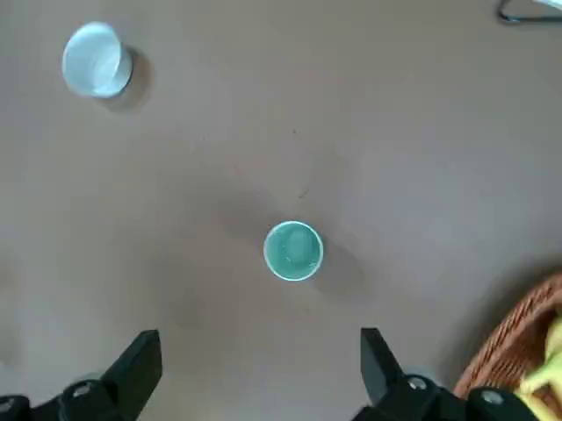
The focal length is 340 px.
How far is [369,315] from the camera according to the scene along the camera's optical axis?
48.9 centimetres

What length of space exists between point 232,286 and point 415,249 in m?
0.284

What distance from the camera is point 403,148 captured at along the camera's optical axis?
48.5cm

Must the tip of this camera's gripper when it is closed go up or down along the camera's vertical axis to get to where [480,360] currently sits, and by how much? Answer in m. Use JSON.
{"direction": "down", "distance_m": 0.117}

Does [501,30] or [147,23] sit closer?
[501,30]

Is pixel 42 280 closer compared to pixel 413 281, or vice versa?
pixel 413 281

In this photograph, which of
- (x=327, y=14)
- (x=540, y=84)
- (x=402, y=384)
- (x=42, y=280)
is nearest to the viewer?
(x=402, y=384)

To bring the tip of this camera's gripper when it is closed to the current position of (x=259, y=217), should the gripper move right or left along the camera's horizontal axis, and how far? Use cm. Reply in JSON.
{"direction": "left", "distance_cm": 2.7}

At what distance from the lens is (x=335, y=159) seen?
0.510 metres

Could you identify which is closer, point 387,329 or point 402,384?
point 402,384

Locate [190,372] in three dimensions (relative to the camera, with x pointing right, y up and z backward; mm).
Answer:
(-151, -266, -560)

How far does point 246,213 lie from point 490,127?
36.9cm

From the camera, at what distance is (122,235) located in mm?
604

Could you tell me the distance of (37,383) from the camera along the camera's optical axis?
0.642m

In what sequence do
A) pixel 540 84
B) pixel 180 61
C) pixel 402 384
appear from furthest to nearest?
pixel 180 61
pixel 540 84
pixel 402 384

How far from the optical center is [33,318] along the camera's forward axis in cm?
65.0

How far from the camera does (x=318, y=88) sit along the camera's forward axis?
521 millimetres

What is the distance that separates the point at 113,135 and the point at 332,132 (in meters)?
0.397

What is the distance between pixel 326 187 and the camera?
0.512 m

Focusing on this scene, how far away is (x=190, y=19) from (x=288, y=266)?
1.483ft

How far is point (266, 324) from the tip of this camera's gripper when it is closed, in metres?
0.393

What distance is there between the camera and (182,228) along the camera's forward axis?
0.573 m

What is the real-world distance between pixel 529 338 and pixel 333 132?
0.367 meters

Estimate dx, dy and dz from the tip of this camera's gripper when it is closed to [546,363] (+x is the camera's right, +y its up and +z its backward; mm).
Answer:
(282, -103, -194)

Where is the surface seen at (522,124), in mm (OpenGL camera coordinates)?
(318, 115, -446)

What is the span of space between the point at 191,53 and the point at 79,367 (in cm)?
59.9

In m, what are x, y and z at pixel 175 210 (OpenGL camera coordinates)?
(-0.182, 0.003, -0.578)
